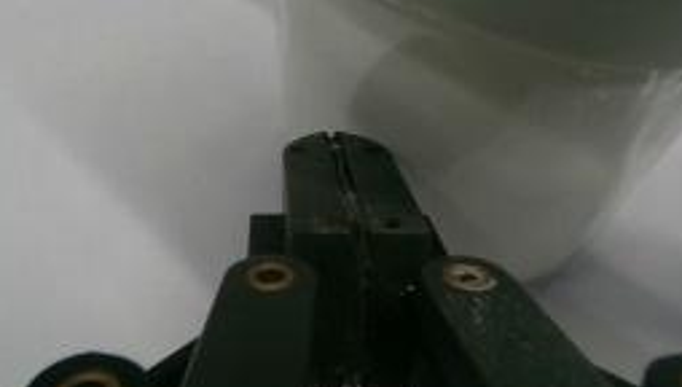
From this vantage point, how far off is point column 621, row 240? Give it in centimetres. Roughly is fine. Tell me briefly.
Measured from the camera, point column 621, row 240 is 13 centimetres away.
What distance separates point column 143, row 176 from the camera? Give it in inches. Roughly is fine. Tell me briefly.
Point column 143, row 176 lies at roughly 5 inches from the camera.
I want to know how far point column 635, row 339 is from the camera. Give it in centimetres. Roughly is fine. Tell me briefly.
Point column 635, row 339 sits 12 centimetres from the camera.
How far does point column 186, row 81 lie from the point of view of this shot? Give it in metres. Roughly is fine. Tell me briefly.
From the lens, point column 186, row 81 is about 0.15 metres away.
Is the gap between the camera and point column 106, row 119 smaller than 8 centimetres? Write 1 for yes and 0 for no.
0
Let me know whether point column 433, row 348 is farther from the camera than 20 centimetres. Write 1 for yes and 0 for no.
0
